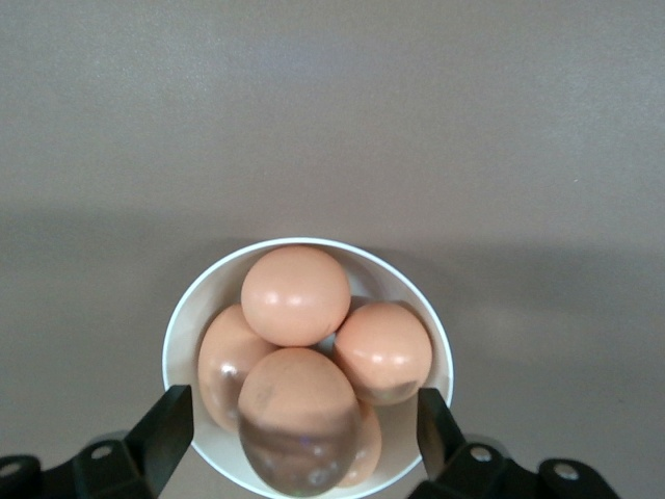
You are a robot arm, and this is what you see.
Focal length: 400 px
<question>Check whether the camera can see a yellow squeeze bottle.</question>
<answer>no</answer>
<question>Give the pixel coordinates of an egg.</question>
<answer>(299, 417)</answer>
